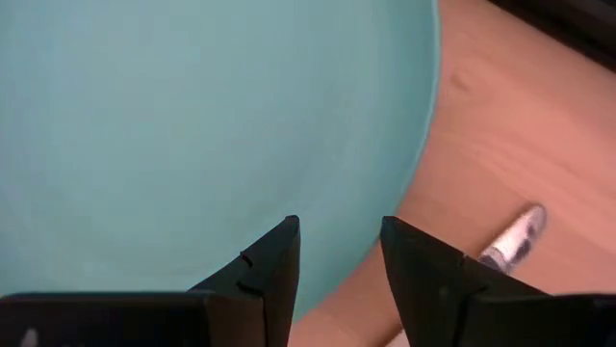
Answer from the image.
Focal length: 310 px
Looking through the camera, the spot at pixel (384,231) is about 10 cm away.
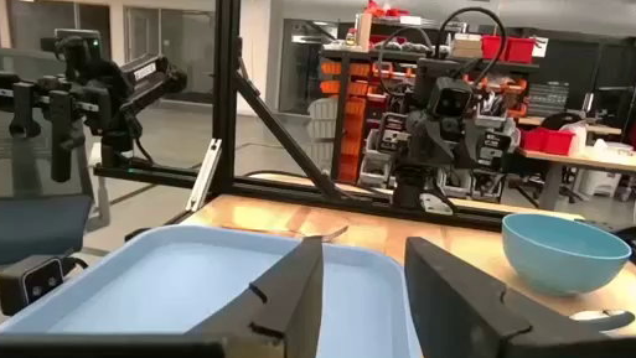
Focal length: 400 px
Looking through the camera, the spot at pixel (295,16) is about 530 cm away.
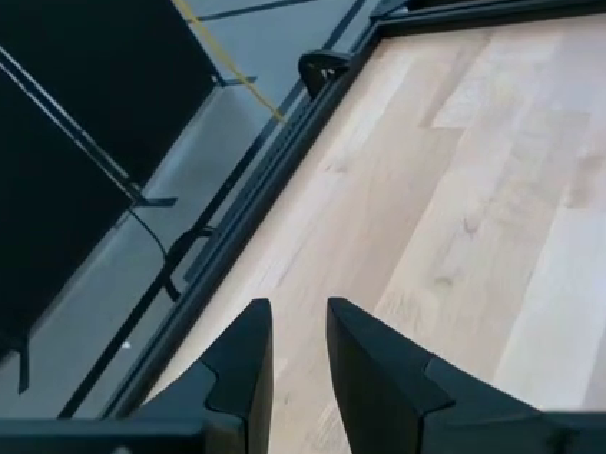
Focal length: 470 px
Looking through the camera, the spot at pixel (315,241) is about 44 cm away.
